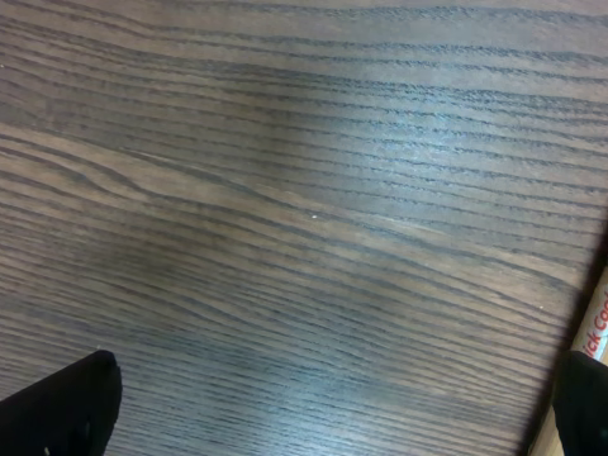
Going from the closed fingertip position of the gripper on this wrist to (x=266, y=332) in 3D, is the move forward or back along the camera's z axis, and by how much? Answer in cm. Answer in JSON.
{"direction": "forward", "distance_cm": 9.0}

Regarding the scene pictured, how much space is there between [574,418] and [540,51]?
0.488 ft

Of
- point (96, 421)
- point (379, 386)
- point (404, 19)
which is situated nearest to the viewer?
point (96, 421)

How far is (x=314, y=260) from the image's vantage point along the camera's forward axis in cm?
18.0

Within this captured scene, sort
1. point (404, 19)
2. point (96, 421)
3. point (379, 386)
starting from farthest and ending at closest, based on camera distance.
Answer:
point (379, 386), point (404, 19), point (96, 421)

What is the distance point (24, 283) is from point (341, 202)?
5.57 inches

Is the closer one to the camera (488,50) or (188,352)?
(488,50)

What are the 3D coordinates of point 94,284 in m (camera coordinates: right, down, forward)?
(-0.091, 0.024, 0.184)

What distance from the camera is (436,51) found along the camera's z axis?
0.17 metres

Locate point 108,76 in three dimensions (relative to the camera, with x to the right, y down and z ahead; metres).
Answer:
(-0.079, -0.062, 0.172)

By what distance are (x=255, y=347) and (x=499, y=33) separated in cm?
17.1

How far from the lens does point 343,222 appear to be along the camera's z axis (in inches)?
6.98

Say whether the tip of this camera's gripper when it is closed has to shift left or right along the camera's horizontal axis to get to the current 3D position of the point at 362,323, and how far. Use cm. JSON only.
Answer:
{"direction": "right", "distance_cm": 2.1}

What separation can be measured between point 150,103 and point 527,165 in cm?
16.2

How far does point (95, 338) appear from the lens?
0.616 feet

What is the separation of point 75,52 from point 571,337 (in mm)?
249

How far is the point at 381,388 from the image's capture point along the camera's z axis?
0.19 metres

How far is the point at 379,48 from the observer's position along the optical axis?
16.8 centimetres

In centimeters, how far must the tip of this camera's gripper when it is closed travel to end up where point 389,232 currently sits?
9.4

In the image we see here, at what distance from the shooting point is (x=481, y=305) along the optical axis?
0.593 feet

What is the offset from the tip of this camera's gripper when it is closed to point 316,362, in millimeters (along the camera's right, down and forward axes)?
(0, 27, 91)

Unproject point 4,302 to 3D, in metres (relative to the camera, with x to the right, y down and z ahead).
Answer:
(-0.130, 0.032, 0.187)

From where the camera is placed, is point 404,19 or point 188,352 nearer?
point 404,19

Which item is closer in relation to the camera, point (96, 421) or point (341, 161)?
point (96, 421)

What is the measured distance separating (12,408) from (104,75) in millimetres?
142

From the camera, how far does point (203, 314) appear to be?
0.18 metres

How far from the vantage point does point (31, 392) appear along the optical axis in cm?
7.4
